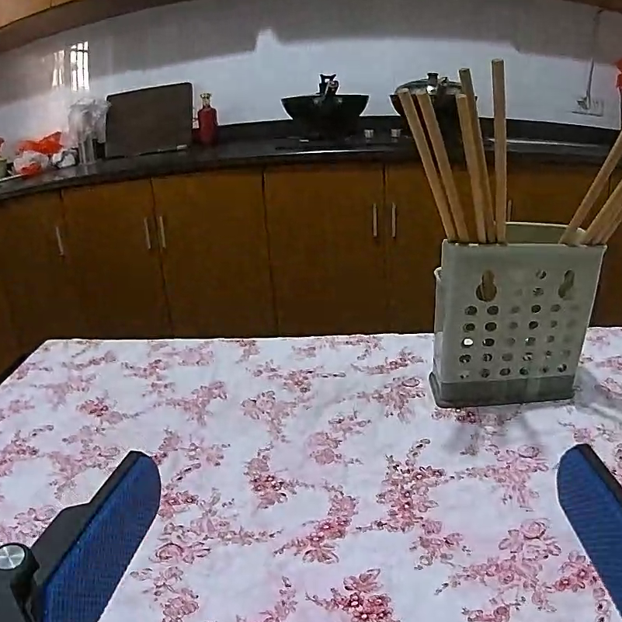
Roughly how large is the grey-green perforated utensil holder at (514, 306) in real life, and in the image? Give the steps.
Actual size ≈ 15.8 cm
Edges: (513, 403), (522, 223)
Size in the image = √((522 - 513)² + (403 - 223)²) = 180 px
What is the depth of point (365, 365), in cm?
47.3
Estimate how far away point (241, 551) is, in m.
0.259
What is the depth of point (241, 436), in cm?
36.9
